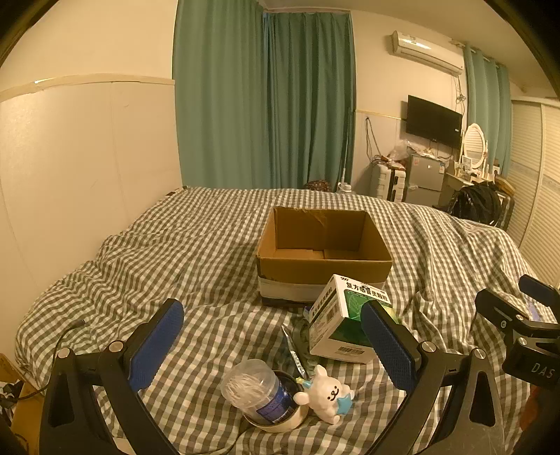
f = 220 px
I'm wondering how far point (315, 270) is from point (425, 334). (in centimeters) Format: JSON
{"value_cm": 22.8}
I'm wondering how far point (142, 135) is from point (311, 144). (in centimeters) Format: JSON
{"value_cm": 200.2}
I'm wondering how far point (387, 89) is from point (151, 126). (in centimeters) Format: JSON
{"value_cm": 226.9}
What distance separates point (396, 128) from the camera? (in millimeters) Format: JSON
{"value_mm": 1786}
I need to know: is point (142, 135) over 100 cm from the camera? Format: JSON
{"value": false}
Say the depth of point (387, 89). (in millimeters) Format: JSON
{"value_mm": 1611}
